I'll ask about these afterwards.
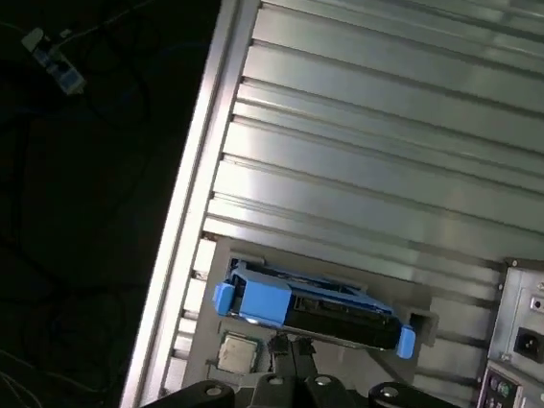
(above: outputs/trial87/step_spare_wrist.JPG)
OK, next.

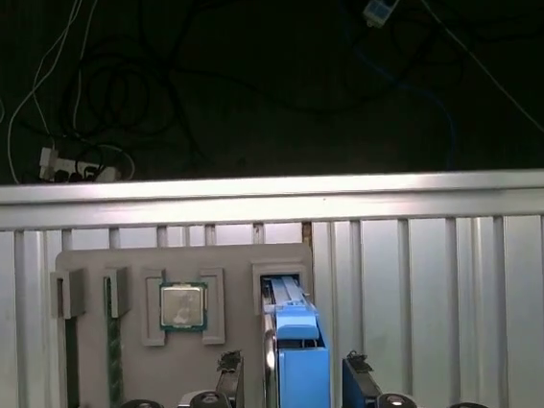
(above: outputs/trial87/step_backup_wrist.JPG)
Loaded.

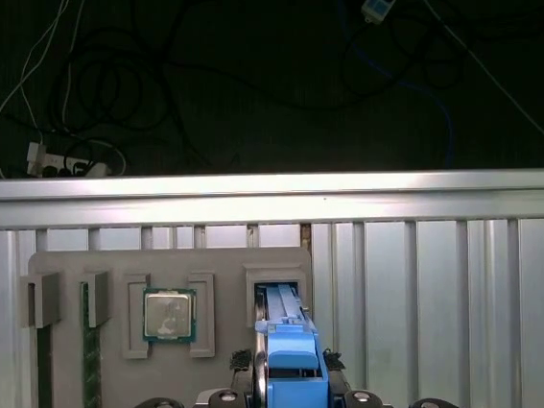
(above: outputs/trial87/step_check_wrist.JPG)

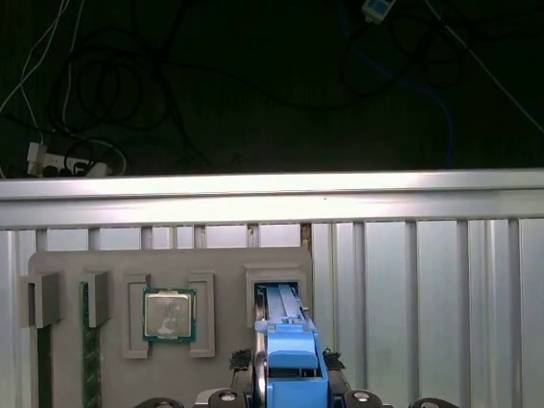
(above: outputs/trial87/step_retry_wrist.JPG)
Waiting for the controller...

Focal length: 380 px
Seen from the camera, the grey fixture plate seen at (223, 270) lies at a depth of 0.271 metres.
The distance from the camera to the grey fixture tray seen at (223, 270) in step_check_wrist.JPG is 0.271 metres.
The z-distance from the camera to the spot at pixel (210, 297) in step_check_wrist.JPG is 0.261 metres.
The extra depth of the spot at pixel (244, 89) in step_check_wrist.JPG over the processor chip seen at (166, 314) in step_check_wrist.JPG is 0.837 metres.
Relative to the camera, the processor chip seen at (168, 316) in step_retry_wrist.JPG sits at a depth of 0.256 metres.
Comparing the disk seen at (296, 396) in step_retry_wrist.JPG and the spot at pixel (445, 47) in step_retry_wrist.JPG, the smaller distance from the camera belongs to the disk seen at (296, 396) in step_retry_wrist.JPG.
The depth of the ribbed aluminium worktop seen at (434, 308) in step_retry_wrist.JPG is 0.285 metres.
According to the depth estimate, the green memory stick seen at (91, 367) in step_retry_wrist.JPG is 0.251 metres from the camera.
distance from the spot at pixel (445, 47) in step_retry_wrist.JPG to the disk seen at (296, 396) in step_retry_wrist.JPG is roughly 1.227 metres
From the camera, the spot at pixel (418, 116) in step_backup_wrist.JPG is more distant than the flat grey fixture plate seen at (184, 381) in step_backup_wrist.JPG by 0.845 metres.
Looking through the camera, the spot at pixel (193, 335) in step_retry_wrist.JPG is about 0.259 metres away.
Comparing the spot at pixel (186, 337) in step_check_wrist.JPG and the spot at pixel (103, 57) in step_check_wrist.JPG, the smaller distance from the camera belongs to the spot at pixel (186, 337) in step_check_wrist.JPG.
